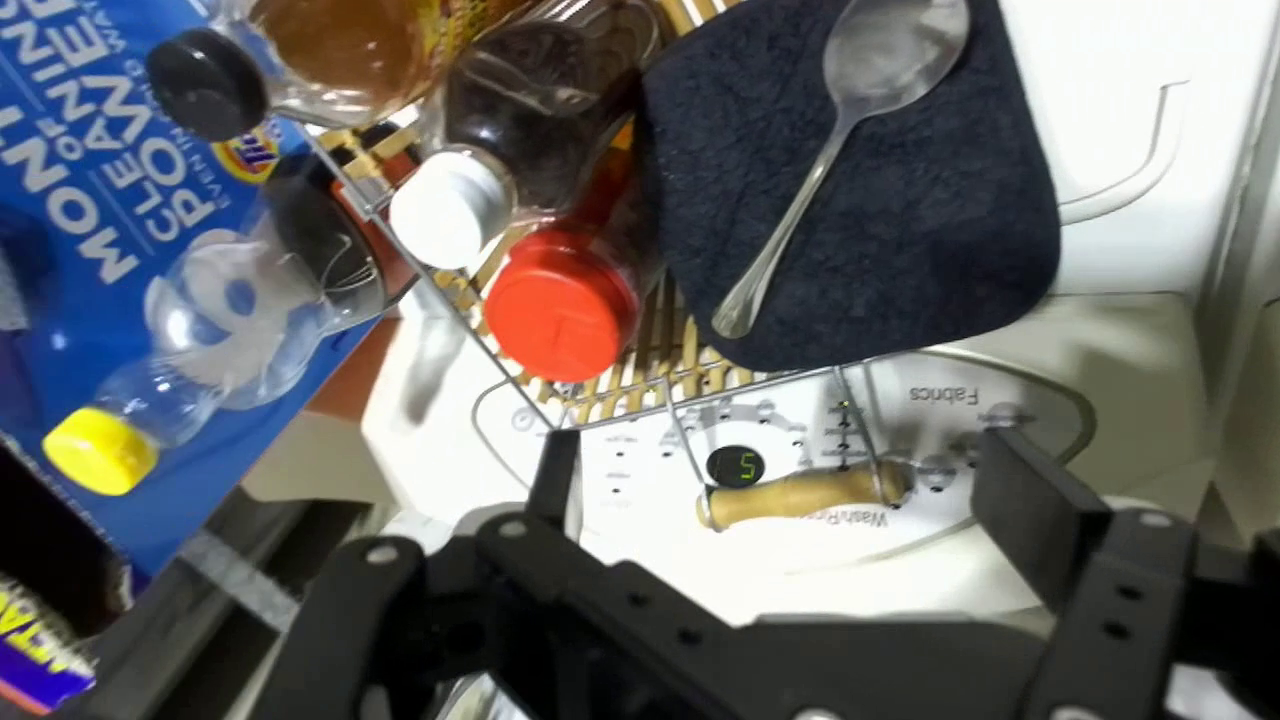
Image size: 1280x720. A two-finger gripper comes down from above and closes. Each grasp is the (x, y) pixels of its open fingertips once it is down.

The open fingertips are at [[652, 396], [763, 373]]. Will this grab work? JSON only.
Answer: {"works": false, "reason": "blocked"}

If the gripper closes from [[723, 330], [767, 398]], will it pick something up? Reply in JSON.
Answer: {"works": false, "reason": "slips"}

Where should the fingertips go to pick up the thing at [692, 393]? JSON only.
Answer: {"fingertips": [[688, 365], [721, 407]]}

